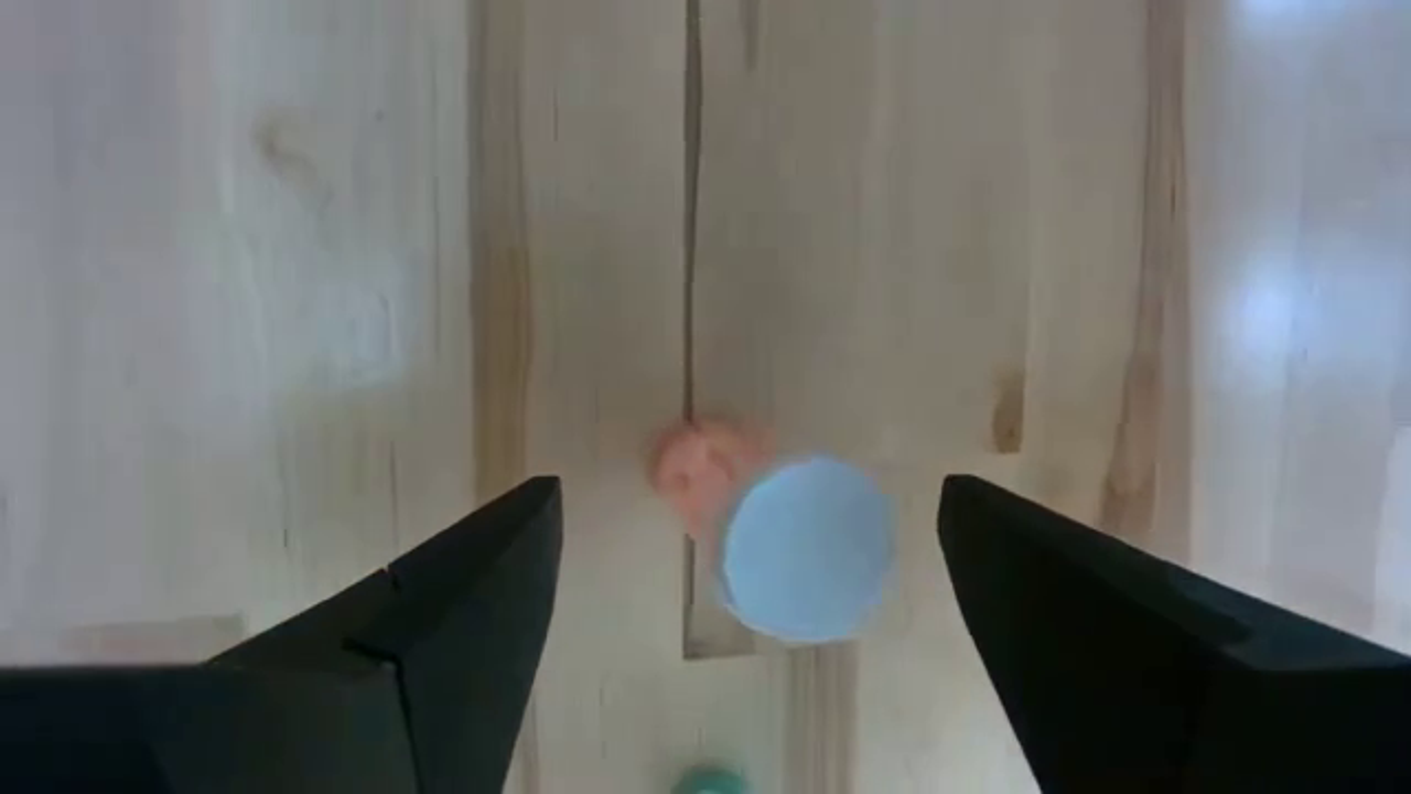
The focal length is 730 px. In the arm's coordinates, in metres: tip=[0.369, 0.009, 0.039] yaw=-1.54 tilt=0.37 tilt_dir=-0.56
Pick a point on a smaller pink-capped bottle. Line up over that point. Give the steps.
Smaller pink-capped bottle: at (688, 468)
Spot straight below the gripper: (770, 519)
Gap right in the picture ≈ -0.002 m
Gap up in the picture ≈ 0.000 m
Picture right, in the arm's axes = (cos(yaw), sin(yaw)) = (cos(-1.54), sin(-1.54)) = (0.031, -1.000)
Picture up, in the arm's axes = (-sin(yaw), cos(yaw)) = (1.000, 0.031)
Move = gap right × picture right + gap up × picture up = -0.002 × (0.031, -1.000) + 0.000 × (1.000, 0.031) = (0.000, 0.002) m
Goal = tip + move = (0.369, 0.009) + (0.000, 0.002) = (0.369, 0.011) m
Length of the move = √(0.000² + 0.002²) = 0.002 m
Lined up to begin with (within 0.02 m)? 0.002 < 0.02, so yes
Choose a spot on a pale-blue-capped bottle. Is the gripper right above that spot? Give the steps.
Pale-blue-capped bottle: at (805, 550)
Spot straight below the gripper: (770, 519)
Gap right in the picture ≈ 0.002 m
Gap up in the picture ≈ -0.001 m
Picture right, in the arm's axes = (cos(yaw), sin(yaw)) = (cos(-1.54), sin(-1.54)) = (0.031, -1.000)
Picture up, in the arm's axes = (-sin(yaw), cos(yaw)) = (1.000, 0.031)
Move = gap right × picture right + gap up × picture up = 0.002 × (0.031, -1.000) + (-0.001) × (1.000, 0.031) = (-0.001, -0.002) m
Goal = tip + move = (0.369, 0.009) + (-0.001, -0.002) = (0.368, 0.007) m
Length of the move = √((-0.001)² + (-0.002)²) = 0.002 m
Lined up (within 0.02 m)? 0.002 < 0.02, so yes
